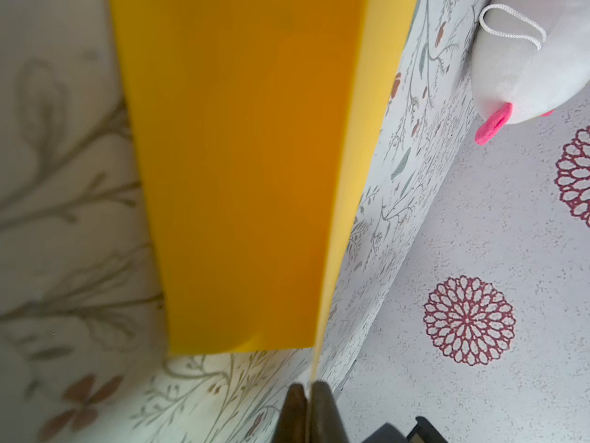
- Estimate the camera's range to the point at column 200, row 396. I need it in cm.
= 10.8
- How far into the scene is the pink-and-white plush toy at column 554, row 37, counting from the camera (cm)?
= 18.6
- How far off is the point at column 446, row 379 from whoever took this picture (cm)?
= 66.2
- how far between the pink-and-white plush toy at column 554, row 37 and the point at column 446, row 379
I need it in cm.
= 65.9
